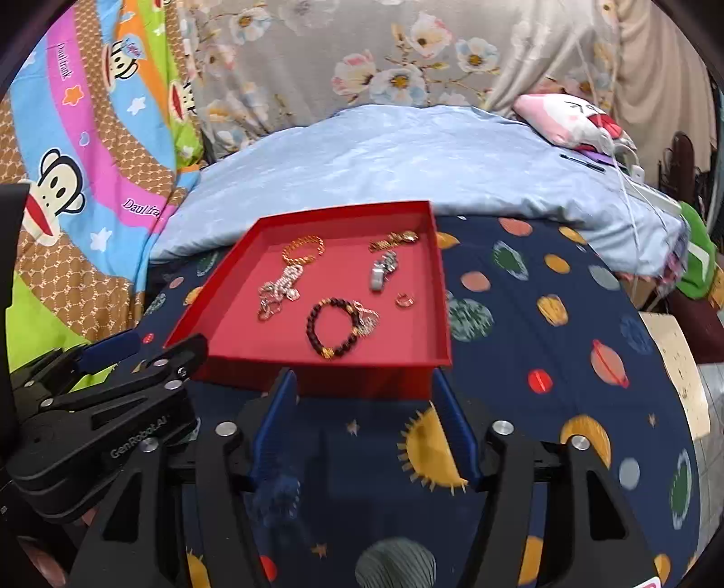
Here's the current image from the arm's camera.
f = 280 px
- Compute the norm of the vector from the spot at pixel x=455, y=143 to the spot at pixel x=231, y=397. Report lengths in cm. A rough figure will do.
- roughly 72cm
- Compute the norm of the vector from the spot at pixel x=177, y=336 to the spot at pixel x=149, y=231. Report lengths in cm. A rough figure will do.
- roughly 39cm
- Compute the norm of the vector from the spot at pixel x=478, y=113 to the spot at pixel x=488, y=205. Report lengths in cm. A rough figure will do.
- roughly 81cm
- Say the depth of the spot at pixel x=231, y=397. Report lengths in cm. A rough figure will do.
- roughly 22cm
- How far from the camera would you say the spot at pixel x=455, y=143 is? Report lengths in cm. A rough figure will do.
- roughly 61cm
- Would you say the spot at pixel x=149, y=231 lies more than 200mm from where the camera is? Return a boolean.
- true
